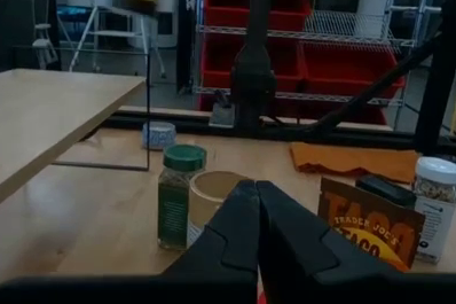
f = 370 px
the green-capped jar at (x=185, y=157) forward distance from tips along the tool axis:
247 millimeters
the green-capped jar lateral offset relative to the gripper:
left 51 millimeters
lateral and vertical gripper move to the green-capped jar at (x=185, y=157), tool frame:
left 51 millimeters; down 95 millimeters
